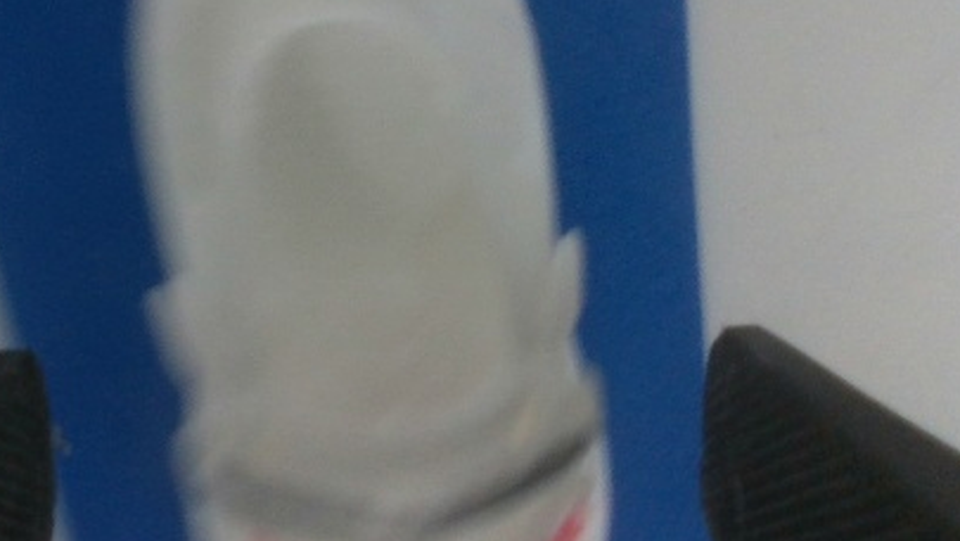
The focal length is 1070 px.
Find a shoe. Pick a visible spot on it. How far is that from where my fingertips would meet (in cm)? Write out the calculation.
Where the fingertips would meet: at (393, 420), depth ≈ 11.9 cm
Shoe: at (349, 205), depth ≈ 15.3 cm
Ahead = object depth - fingertip depth = 15.3 - 11.9 = 3.4 cm
Right of the fingertips ≈ -0.5 cm
Down from the fingertips ≈ -2.2 cm
Straight-line distance = √(ahead² + right² + down²) = √(3.4² + (-0.5)² + (-2.2)²) = 4.1 cm
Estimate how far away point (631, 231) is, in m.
0.15
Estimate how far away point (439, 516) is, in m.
0.17
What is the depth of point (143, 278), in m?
0.16
